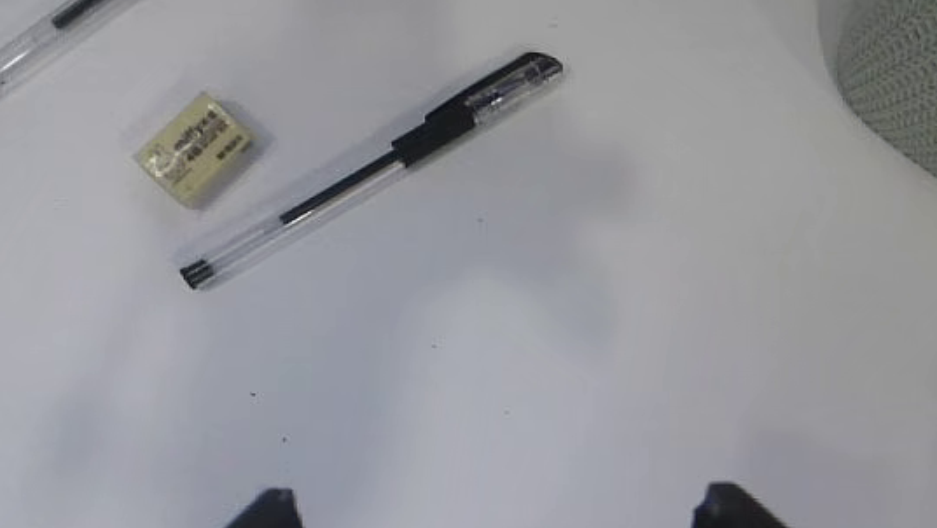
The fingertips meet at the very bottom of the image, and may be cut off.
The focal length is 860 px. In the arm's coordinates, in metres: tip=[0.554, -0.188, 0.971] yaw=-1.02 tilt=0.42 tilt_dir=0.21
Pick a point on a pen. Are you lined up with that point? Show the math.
Pen: pixel (507, 88)
Going straight down, the gripper lands at: (410, 389)
Gap right in the image ≈ 0.036 m
Gap up in the image ≈ 0.107 m
Image right, in the arm's axes = (cos(yaw), sin(yaw)) = (cos(-1.02), sin(-1.02)) = (0.523, -0.852)
Image up, in the arm's axes = (-sin(yaw), cos(yaw)) = (0.852, 0.523)
Move = gap right × image right + gap up × image up = 0.036 × (0.523, -0.852) + 0.107 × (0.852, 0.523) = (0.110, 0.025) m
New position = tip + move = (0.554, -0.188) + (0.110, 0.025) = (0.664, -0.163) m
Length of the move = √(0.110² + 0.025²) = 0.113 m
Lined up (within 0.02 m)? 0.113 ≥ 0.02, so no
